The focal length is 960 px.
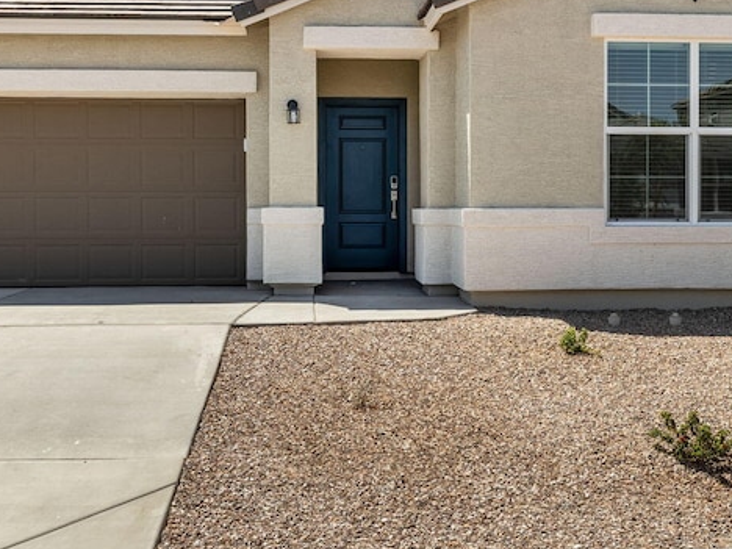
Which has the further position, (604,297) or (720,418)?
(604,297)

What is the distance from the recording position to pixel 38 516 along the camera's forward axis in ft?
15.9

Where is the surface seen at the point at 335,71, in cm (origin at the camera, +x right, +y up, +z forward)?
(-37, 250, 1169)

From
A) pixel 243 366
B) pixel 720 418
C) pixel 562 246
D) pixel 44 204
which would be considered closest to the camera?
pixel 720 418

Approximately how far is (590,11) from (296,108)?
332 cm

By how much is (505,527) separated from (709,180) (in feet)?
20.4

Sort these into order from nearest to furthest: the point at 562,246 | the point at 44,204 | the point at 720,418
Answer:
1. the point at 720,418
2. the point at 562,246
3. the point at 44,204

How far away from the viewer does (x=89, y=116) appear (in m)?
11.4

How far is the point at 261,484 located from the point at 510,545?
55.6 inches

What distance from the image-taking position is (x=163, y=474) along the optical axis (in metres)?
5.35

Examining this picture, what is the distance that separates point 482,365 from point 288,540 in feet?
10.5

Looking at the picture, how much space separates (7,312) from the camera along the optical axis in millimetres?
9569

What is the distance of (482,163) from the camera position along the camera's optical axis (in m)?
9.62

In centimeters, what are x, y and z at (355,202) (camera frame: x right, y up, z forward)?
(-13, 91, 1206)

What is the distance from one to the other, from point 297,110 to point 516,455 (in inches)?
237

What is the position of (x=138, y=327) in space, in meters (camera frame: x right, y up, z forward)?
(-2.05, -0.47, 8.77)

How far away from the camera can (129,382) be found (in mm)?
7016

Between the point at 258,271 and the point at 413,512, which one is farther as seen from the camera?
the point at 258,271

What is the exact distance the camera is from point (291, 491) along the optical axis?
5.13 metres

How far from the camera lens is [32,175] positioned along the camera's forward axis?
1147 centimetres

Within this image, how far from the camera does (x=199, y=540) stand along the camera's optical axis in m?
4.61

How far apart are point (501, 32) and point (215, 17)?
131 inches

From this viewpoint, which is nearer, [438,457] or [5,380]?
[438,457]
